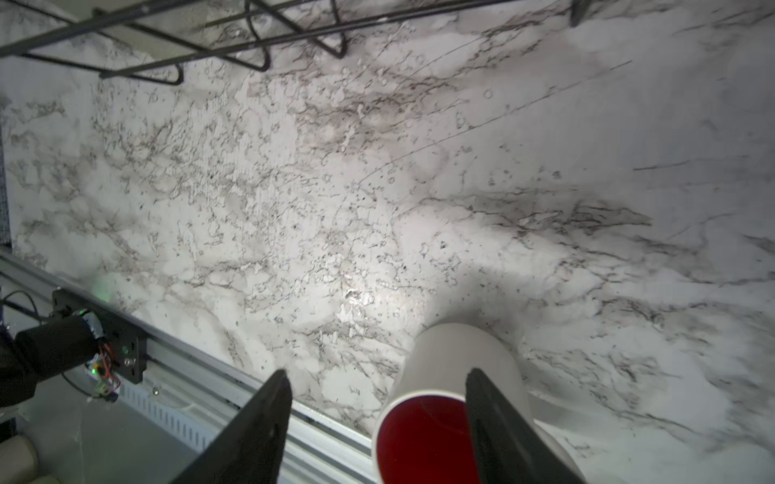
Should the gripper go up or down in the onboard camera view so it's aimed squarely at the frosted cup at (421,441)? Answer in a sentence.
In my own camera frame, to point at the frosted cup at (421,441) I have to go down.
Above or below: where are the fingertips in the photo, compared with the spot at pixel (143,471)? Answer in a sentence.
The fingertips appear above the spot at pixel (143,471) in the photo.
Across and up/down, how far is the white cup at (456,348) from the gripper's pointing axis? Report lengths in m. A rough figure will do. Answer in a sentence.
The sideways and vertical offset from the gripper's axis to the white cup at (456,348) is 0.05m to the right and 0.05m down.
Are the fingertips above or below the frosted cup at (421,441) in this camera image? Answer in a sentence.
The fingertips appear above the frosted cup at (421,441) in the camera image.
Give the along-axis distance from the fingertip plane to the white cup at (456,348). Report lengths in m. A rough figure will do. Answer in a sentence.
Counting only the direction the gripper points, the white cup at (456,348) is ahead of the jaw tips by 0.05m.
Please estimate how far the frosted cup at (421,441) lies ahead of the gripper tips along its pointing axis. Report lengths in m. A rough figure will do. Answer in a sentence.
Only counting the approach direction, the frosted cup at (421,441) is forward of the fingertip plane by 0.04m.
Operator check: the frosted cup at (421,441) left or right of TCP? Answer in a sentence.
To bring the tool in line with the frosted cup at (421,441), nudge it right.
